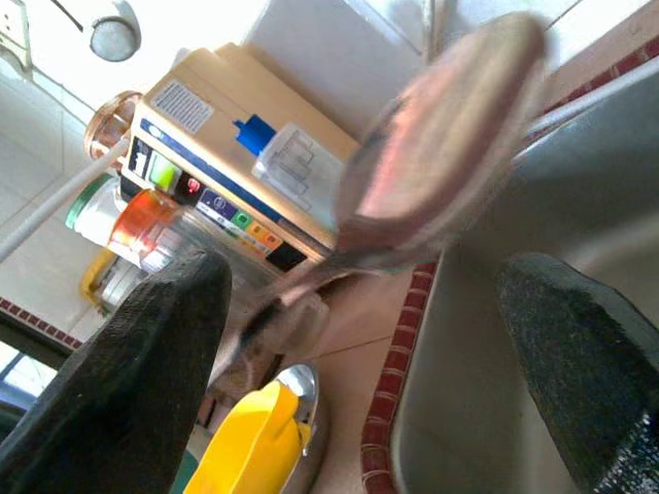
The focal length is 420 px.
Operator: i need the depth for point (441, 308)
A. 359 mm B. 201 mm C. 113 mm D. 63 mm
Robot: A
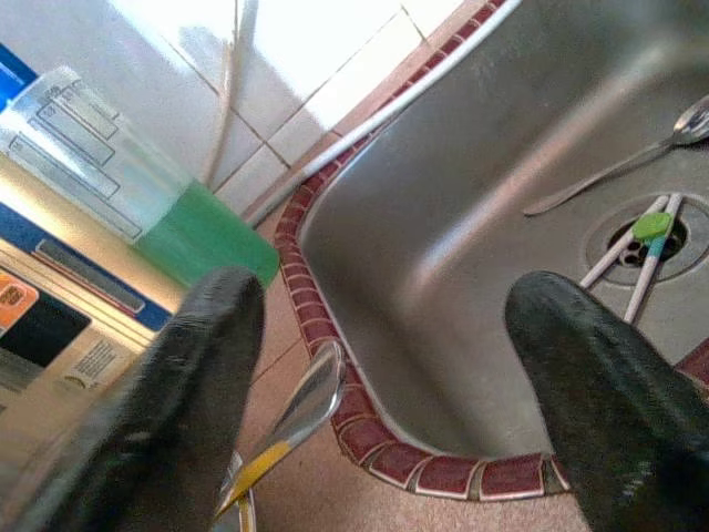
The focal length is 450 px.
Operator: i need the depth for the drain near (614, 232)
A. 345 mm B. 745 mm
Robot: A
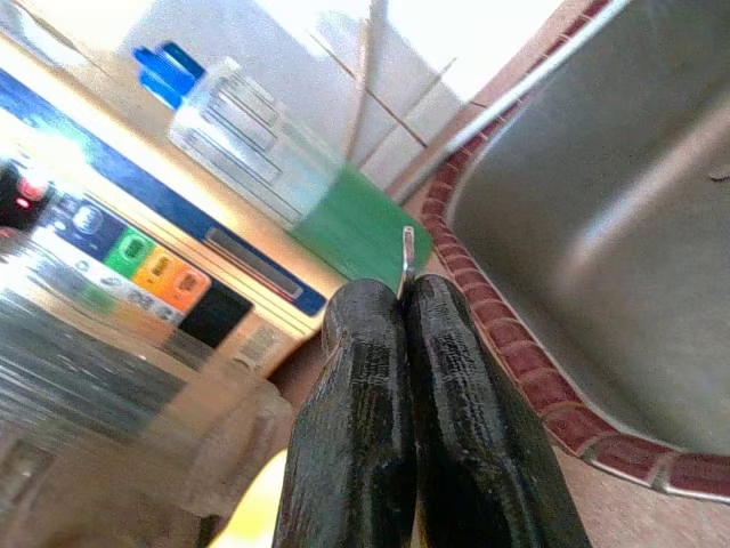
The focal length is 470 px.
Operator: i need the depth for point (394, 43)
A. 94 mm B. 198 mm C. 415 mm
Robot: C
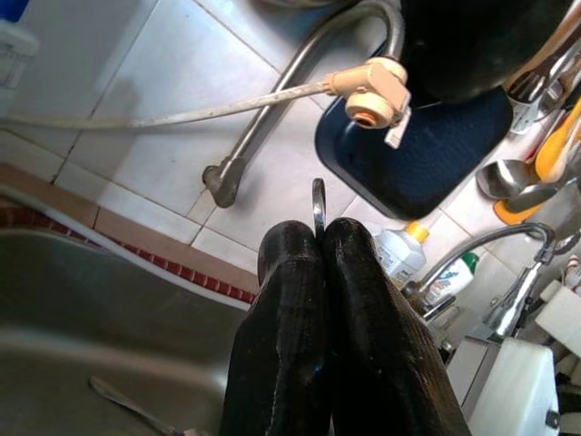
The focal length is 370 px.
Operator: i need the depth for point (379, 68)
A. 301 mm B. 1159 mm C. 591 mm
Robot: A
